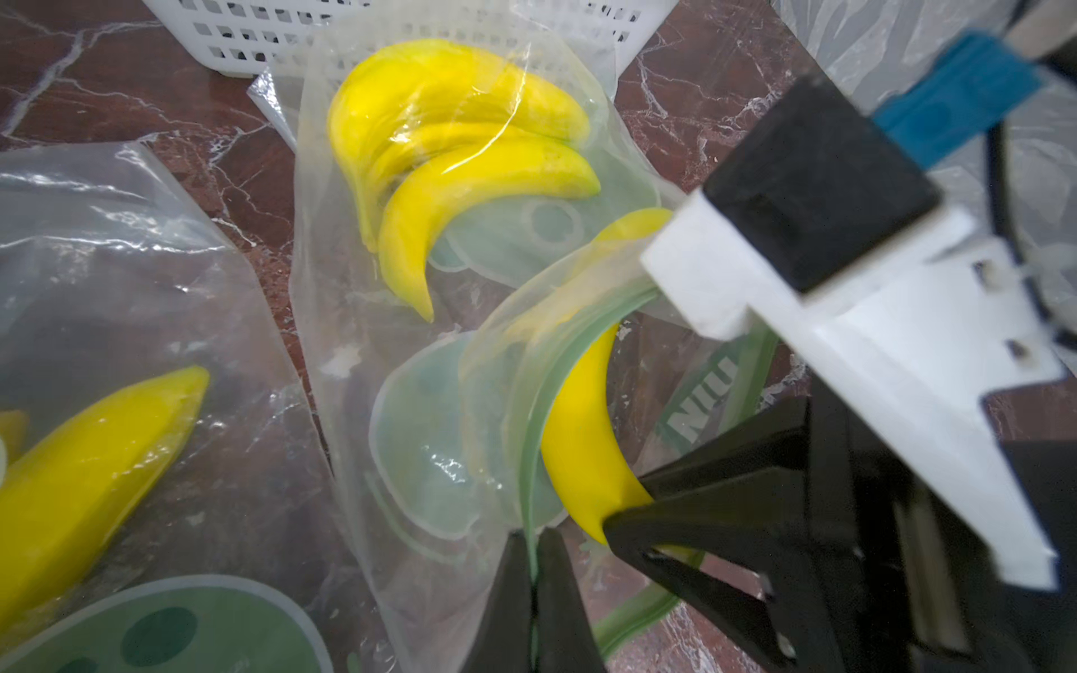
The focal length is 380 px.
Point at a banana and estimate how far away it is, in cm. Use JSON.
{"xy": [420, 82], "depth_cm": 18.3}
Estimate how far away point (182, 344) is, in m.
0.171
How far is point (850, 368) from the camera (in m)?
0.069
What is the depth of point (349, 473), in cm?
16.5
